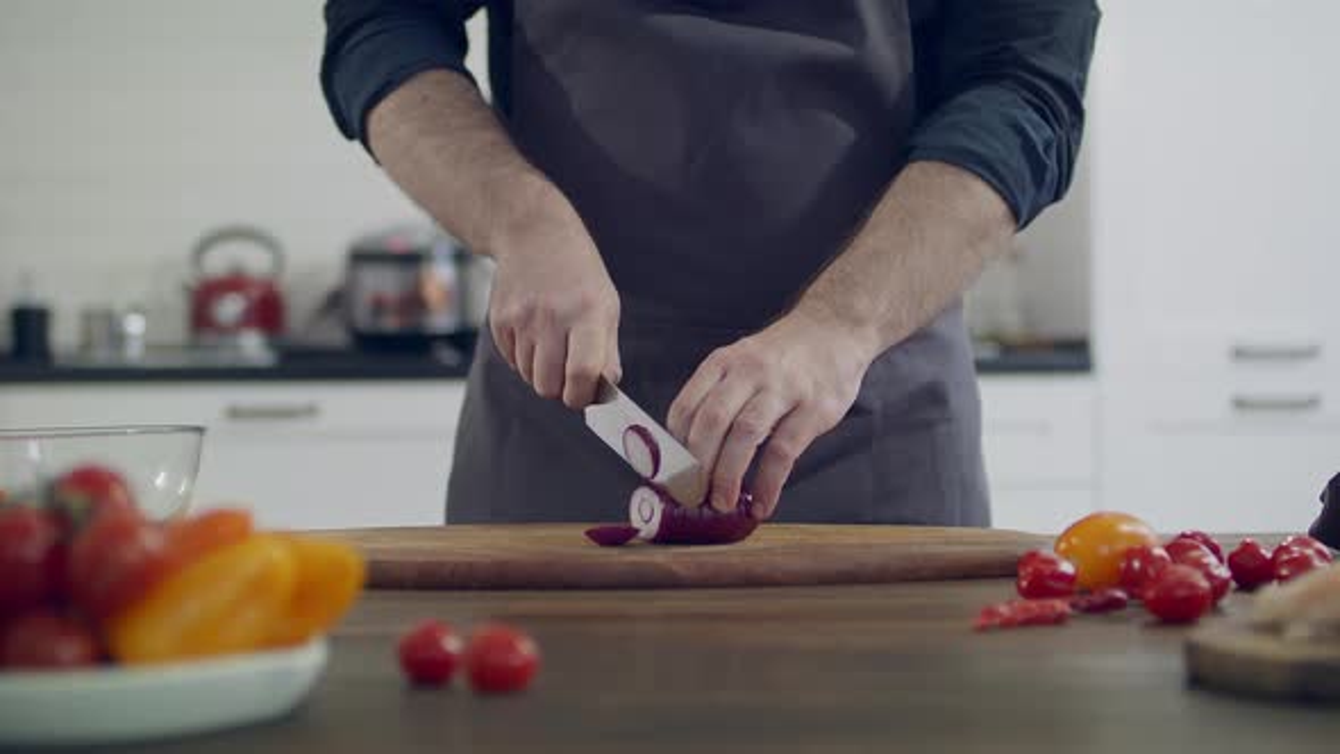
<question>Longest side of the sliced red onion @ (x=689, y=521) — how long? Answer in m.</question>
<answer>0.09</answer>
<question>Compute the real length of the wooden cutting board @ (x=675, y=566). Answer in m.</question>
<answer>0.48</answer>
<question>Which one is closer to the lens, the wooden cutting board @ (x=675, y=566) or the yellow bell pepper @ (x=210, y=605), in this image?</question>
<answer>yellow bell pepper</answer>
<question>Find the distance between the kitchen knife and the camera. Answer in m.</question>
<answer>1.96</answer>
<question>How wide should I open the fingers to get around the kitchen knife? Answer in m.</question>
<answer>0.04</answer>
